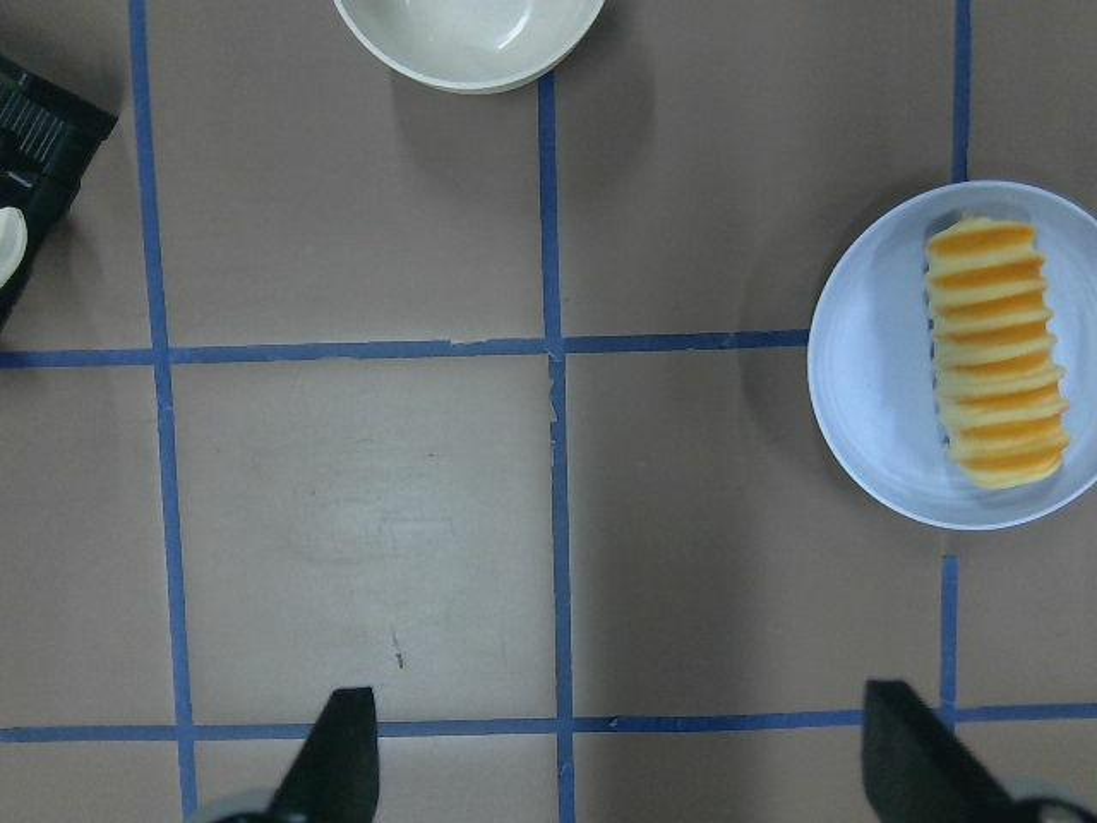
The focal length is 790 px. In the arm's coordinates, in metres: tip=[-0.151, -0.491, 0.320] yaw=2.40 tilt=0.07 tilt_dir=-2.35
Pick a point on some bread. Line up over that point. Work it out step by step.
Bread: at (996, 372)
Where the gripper would land: (576, 483)
Error right in the picture ≈ 0.232 m
Error up in the picture ≈ 0.063 m
Picture right, in the arm's axes = (cos(yaw), sin(yaw)) = (cos(2.40), sin(2.40)) = (-0.737, 0.675)
Picture up, in the arm's axes = (-sin(yaw), cos(yaw)) = (-0.675, -0.737)
Move = error right · picture right + error up · picture up = 0.232 · (-0.737, 0.675) + 0.063 · (-0.675, -0.737) = (-0.214, 0.110) m
Target = tip + move = (-0.151, -0.491) + (-0.214, 0.110) = (-0.365, -0.381) m
Distance to move = √((-0.214)² + 0.110²) = 0.241 m
Lined up already (within 0.02 m)? 0.241 ≥ 0.02, so no
